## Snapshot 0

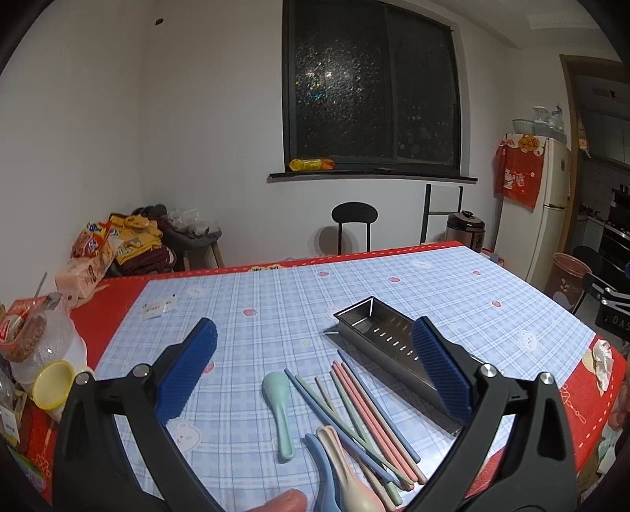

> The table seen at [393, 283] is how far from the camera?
57.4 cm.
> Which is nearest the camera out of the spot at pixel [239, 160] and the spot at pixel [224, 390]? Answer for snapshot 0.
The spot at pixel [224, 390].
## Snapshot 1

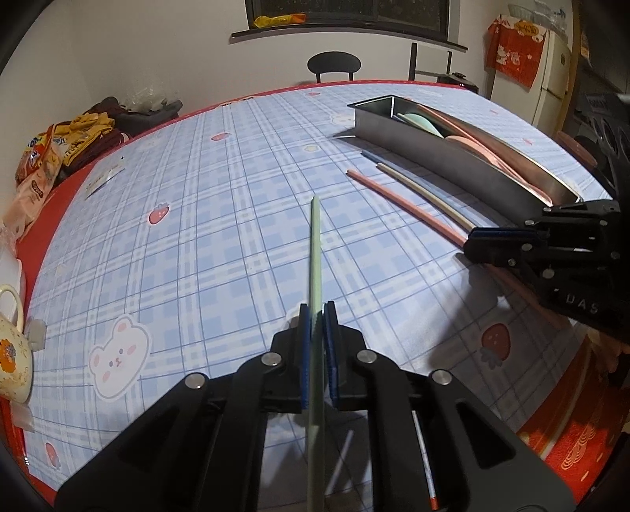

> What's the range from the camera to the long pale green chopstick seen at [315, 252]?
15.8 cm.
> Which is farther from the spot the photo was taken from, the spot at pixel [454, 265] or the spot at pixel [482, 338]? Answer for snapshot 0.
The spot at pixel [454, 265].
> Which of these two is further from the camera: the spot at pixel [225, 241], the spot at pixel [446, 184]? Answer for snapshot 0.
The spot at pixel [446, 184].
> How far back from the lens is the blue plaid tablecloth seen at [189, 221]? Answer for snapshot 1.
18.8 cm.
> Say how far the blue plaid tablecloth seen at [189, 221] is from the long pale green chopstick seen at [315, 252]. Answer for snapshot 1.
11.6 cm.
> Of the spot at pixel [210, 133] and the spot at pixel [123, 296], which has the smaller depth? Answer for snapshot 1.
The spot at pixel [123, 296].
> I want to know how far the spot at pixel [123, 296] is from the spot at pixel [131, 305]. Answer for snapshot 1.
1.5 cm.
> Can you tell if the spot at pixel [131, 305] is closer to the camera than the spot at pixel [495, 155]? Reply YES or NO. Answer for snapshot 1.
YES.
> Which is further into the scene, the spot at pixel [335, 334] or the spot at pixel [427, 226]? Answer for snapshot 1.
The spot at pixel [427, 226].
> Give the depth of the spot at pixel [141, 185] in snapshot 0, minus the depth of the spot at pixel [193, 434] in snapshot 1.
103.8 cm.
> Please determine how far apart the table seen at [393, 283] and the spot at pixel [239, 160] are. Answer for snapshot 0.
105.8 cm.
